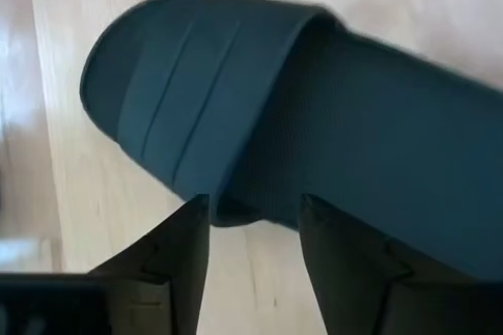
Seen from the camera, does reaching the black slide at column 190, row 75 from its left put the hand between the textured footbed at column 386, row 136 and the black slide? No.
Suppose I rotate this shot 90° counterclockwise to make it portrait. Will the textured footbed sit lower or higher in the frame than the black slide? Higher.
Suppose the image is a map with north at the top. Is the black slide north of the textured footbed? Yes.
